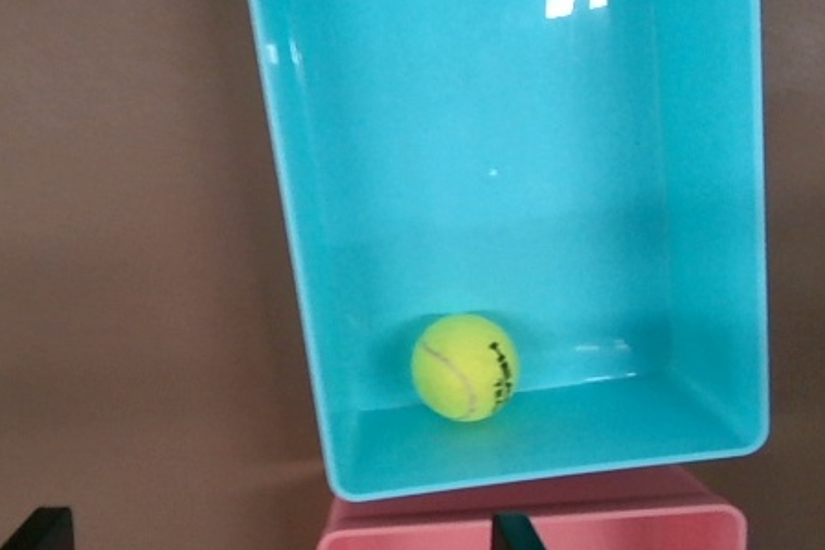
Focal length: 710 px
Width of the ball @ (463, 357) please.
6.5 cm
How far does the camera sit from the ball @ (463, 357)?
42.2 cm
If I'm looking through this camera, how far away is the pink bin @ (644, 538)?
49.9 cm
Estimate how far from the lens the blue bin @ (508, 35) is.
43.3 cm
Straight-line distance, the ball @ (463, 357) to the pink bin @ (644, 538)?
21.2 cm
